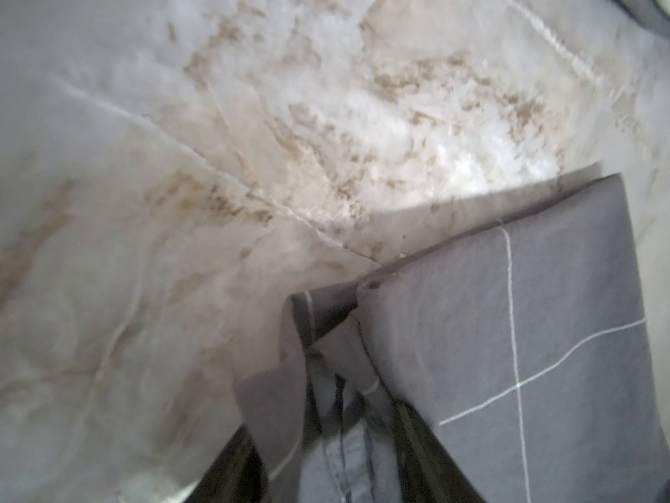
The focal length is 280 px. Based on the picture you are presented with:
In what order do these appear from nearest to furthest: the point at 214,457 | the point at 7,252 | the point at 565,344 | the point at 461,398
the point at 7,252 → the point at 214,457 → the point at 461,398 → the point at 565,344

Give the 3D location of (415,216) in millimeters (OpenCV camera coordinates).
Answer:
(30, -12, 106)

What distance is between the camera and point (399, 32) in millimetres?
98

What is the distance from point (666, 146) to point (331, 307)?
212 mm

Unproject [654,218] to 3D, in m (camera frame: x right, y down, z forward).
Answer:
(0.185, -0.018, 0.163)

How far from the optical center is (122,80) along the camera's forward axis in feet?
0.238

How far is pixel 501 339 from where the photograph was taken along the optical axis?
11.5cm

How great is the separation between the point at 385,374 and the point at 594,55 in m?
0.167

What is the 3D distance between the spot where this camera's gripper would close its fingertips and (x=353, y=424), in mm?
8

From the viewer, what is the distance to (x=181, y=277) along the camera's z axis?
81 millimetres

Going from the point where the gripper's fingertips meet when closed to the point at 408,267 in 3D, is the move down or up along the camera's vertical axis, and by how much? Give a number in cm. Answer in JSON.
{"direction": "up", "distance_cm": 4.7}

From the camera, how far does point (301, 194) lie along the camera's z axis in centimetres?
9.1

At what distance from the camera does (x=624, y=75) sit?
0.463ft

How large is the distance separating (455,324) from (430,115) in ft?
0.240

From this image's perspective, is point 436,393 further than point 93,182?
Yes

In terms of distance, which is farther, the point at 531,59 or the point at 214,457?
the point at 531,59

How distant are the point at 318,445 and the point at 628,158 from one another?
19.9 centimetres

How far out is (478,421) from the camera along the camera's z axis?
0.113m

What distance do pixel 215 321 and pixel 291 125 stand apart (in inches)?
2.39

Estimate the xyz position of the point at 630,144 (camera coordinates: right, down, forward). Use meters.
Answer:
(0.155, -0.052, 0.148)

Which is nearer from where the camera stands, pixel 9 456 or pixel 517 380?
pixel 9 456

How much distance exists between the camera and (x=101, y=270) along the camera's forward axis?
0.074m

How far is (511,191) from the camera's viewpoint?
0.122 metres

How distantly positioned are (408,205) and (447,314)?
0.133 ft

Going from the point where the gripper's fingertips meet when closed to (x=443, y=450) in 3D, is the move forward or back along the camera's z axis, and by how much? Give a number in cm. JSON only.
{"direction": "back", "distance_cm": 2.3}

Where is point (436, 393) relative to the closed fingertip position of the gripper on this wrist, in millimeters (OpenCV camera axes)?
(38, -3, 10)

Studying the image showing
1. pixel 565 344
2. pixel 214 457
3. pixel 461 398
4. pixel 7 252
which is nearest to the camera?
pixel 7 252
